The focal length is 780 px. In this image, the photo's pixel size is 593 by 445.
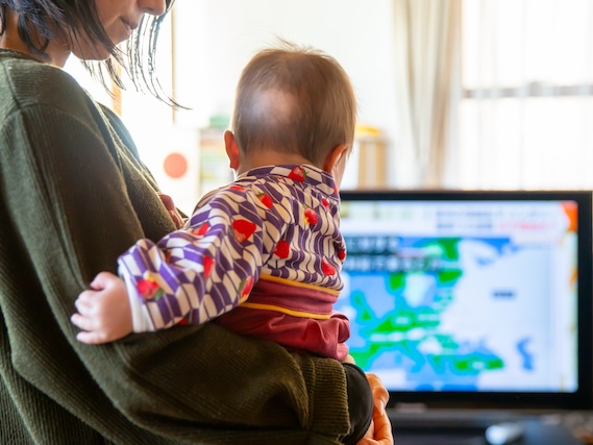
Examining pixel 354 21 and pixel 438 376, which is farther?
pixel 354 21

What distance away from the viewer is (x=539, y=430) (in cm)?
233

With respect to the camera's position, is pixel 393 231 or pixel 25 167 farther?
pixel 393 231

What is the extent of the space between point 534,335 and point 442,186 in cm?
156

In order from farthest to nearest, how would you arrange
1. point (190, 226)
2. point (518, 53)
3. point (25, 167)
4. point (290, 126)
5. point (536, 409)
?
point (518, 53)
point (536, 409)
point (290, 126)
point (190, 226)
point (25, 167)

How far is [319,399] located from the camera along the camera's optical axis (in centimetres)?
76

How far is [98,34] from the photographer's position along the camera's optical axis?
775mm

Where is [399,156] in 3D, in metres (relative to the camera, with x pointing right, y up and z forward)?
(0.49, 0.31, 3.70)

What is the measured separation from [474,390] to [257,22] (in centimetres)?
241

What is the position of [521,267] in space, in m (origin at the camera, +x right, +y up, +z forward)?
(0.63, -0.12, 2.16)

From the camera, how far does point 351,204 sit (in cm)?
218

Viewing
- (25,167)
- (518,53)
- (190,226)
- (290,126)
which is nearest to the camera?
(25,167)

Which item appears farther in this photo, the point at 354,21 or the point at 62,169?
the point at 354,21

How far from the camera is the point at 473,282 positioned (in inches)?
85.3

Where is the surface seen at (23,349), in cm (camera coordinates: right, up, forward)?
(-22, -10, 64)

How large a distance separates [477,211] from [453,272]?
0.18 m

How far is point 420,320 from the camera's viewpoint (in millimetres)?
2162

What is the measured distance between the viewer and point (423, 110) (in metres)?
3.61

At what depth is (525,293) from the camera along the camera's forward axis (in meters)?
2.16

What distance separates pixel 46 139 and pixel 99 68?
1.30ft

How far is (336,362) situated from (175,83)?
9.15ft

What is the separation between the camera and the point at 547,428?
92.8 inches

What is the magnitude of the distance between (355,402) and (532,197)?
4.84ft
